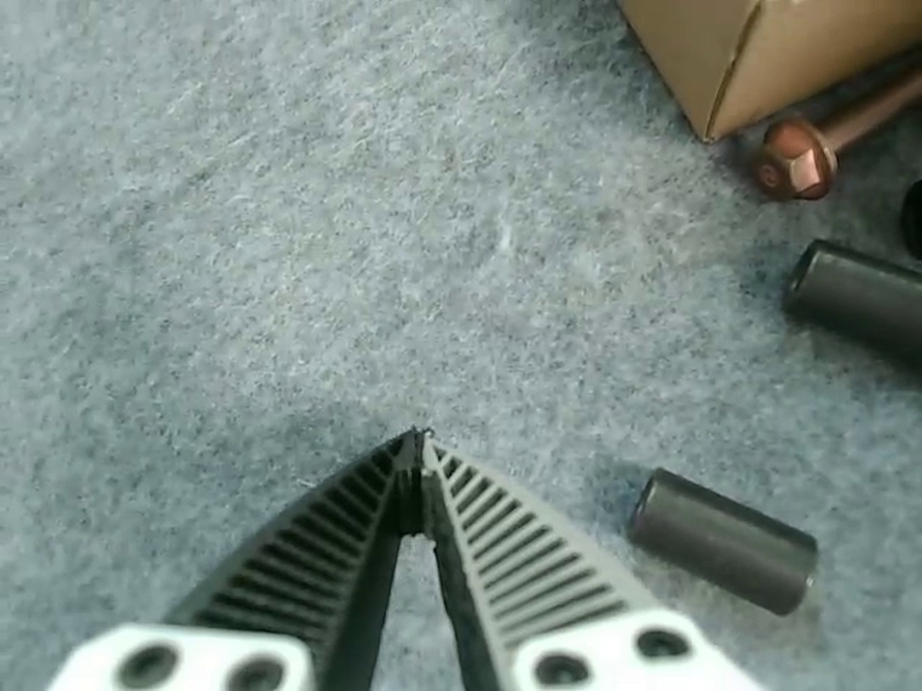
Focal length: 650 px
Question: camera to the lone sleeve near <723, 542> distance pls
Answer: The lone sleeve near <723, 542> sits about 13.2 cm away.

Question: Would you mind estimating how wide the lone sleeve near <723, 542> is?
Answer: I'd estimate 1.7 cm.

